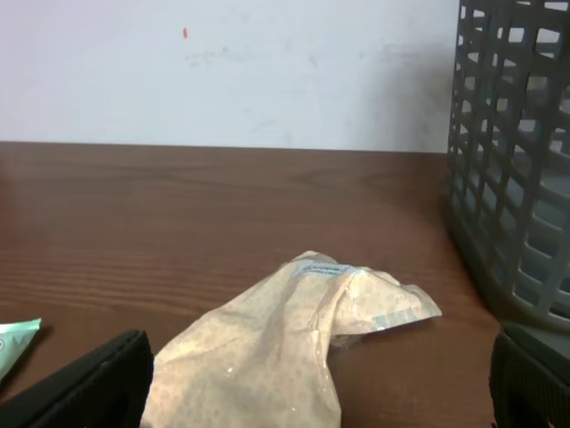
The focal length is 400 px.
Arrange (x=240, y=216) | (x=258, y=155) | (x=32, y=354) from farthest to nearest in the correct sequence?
(x=258, y=155) > (x=240, y=216) > (x=32, y=354)

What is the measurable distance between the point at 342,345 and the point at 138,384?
8.79 inches

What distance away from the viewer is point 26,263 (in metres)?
0.392

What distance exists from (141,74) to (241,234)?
0.320m

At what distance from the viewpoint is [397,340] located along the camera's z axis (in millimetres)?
299

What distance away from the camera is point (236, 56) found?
55.2cm

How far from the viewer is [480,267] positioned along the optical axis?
33.1cm

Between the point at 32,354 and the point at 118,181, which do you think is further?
the point at 118,181

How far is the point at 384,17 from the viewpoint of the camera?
0.501 meters

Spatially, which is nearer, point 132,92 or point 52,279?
point 52,279

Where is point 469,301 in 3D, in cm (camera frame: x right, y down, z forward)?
(15.8, 7.5, 33.0)

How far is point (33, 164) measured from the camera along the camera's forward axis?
589 mm

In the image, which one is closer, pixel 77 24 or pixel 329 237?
pixel 329 237

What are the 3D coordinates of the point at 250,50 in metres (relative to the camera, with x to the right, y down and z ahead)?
(-0.047, -0.225, 0.546)

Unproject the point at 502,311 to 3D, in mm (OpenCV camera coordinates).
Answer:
(171, 77, 301)

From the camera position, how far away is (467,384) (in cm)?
26.5

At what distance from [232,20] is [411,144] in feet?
1.011

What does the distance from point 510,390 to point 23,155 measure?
70.6 cm

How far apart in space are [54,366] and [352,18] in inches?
19.38

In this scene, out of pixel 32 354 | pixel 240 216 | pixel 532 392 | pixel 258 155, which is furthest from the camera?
pixel 258 155

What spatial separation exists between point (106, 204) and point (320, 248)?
0.881ft

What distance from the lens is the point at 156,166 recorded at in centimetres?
57.2

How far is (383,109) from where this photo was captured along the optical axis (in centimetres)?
56.4
